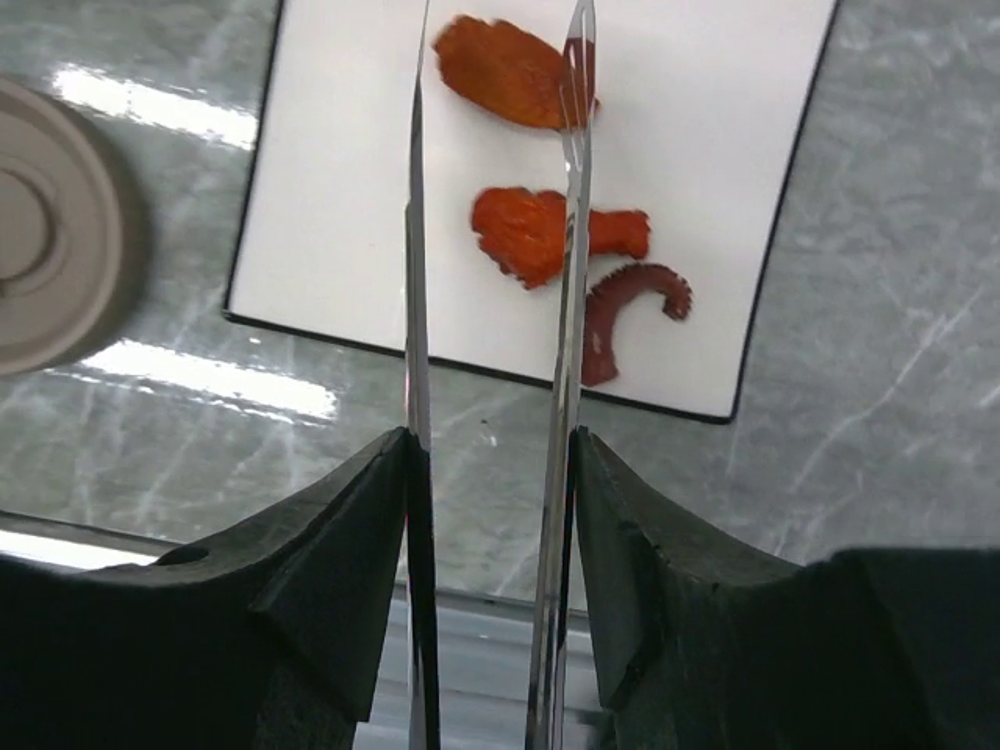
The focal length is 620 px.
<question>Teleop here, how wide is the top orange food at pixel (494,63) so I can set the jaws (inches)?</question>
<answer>The top orange food at pixel (494,63) is roughly 1.3 in across.</answer>
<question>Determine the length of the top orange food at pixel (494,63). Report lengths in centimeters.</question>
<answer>The longest visible dimension of the top orange food at pixel (494,63) is 5.1 cm.</answer>
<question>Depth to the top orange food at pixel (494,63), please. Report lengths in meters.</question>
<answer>The camera is separated from the top orange food at pixel (494,63) by 0.234 m.</answer>
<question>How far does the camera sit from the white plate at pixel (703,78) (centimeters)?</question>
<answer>The z-distance from the camera to the white plate at pixel (703,78) is 25.1 cm.</answer>
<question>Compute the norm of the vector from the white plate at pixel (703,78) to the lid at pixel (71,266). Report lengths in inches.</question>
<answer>The lid at pixel (71,266) lies at a distance from the white plate at pixel (703,78) of about 10.4 in.</answer>
